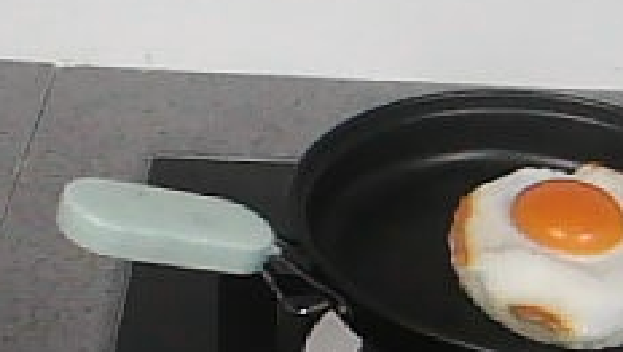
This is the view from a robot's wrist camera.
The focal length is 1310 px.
Which of these two is further from the camera: the pan near (347, 189), the pale green handle near (119, 218)?
Answer: The pan.
what is distance of the egg to the camera
Answer: Approx. 437 mm.
What's the real length of the pale green handle near (119, 218), longest dimension?
Answer: Approx. 64 mm.
how far apart the pale green handle near (119, 218) and the egg near (578, 259)
Answer: Approx. 158 mm.
